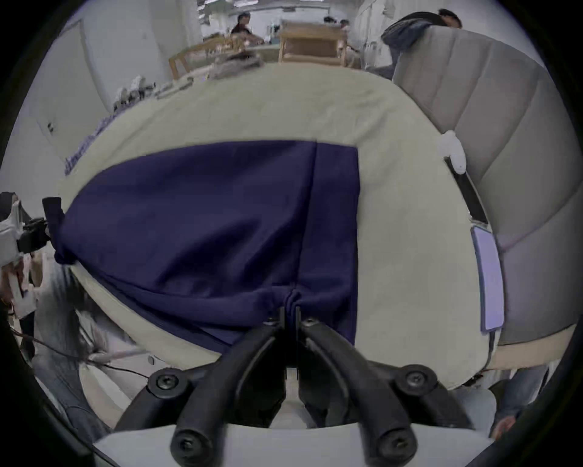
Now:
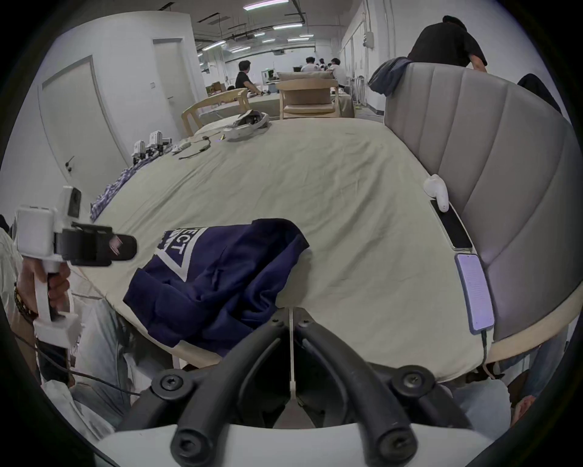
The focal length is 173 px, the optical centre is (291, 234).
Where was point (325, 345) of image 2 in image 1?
on the gripper
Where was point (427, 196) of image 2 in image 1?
[440, 152]
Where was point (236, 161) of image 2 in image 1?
[214, 94]
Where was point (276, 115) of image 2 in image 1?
[273, 60]
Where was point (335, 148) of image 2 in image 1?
[333, 87]
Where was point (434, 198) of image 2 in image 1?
[447, 156]
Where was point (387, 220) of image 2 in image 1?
[391, 164]
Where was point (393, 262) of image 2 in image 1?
[398, 215]
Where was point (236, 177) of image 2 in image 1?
[209, 107]
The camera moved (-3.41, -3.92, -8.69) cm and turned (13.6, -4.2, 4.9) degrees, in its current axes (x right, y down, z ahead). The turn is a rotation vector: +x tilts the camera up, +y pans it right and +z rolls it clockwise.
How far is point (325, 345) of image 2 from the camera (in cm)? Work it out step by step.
In image 1: it moves with the camera, so can't triangulate
Estimated depth ≈ 6.5 cm
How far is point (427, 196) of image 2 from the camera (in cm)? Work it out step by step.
In image 1: (440, 152)
Lens distortion: too large to triangulate
Estimated depth ≈ 35.6 cm
